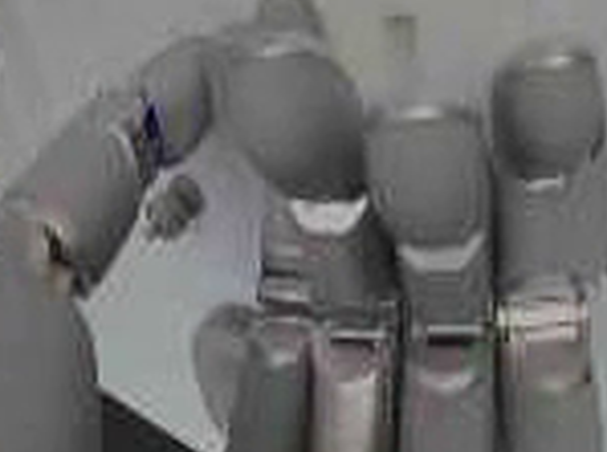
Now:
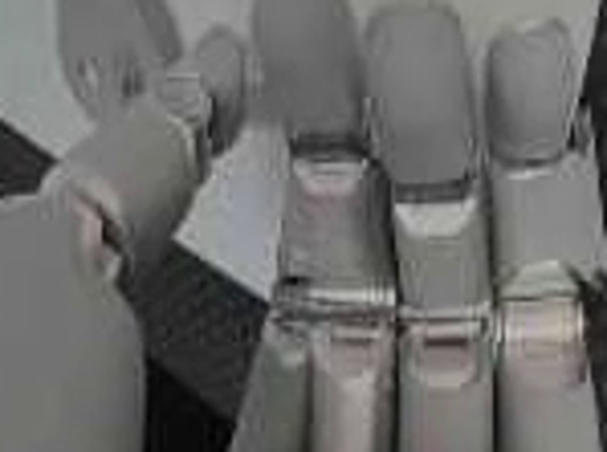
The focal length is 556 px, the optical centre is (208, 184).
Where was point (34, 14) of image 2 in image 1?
[152, 334]
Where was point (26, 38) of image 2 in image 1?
[141, 348]
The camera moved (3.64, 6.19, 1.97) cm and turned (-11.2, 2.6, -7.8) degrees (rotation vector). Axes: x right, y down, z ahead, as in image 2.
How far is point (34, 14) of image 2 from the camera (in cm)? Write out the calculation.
Match in image 1: (152, 334)
Lens distortion: too large to triangulate
Depth ≈ 23.6 cm
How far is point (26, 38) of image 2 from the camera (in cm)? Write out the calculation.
Match in image 1: (141, 348)
Lens distortion: too large to triangulate
Depth ≈ 25.3 cm
